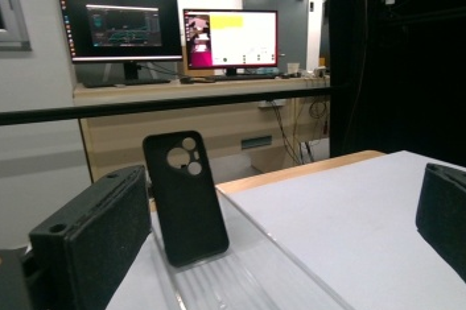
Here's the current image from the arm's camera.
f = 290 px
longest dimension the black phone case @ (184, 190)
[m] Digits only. 0.165
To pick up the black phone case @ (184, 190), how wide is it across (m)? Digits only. 0.076
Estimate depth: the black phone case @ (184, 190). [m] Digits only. 0.364
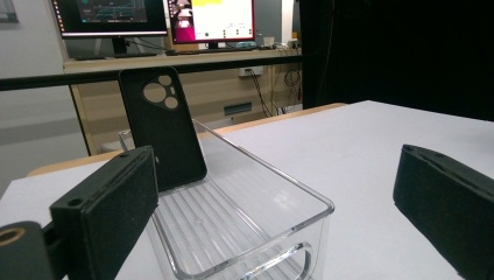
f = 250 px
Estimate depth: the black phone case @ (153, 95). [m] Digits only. 0.345
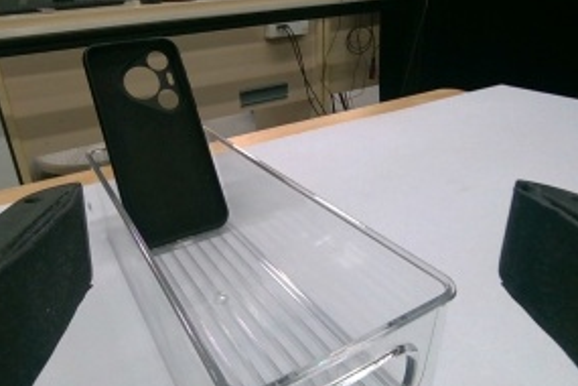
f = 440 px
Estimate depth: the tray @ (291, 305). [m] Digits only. 0.271
